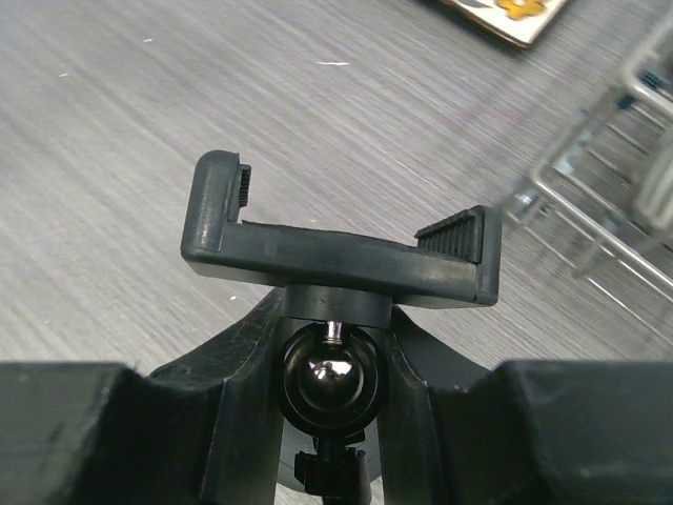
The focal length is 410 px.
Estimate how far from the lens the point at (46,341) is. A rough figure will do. About 26 cm
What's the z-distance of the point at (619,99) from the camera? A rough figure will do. About 21 cm
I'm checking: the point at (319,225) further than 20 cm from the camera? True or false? True
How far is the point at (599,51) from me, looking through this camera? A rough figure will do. About 37 cm
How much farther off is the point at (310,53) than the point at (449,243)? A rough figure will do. About 24 cm
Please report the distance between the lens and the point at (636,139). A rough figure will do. About 33 cm
